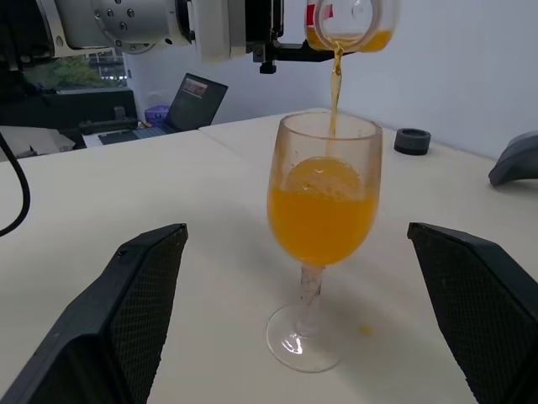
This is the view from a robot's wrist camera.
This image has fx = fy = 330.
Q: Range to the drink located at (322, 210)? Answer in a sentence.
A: From the lens, the drink located at (322, 210) is about 0.182 metres away.
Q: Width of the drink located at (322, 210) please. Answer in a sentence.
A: The physical width of the drink located at (322, 210) comes out to 0.063 metres.
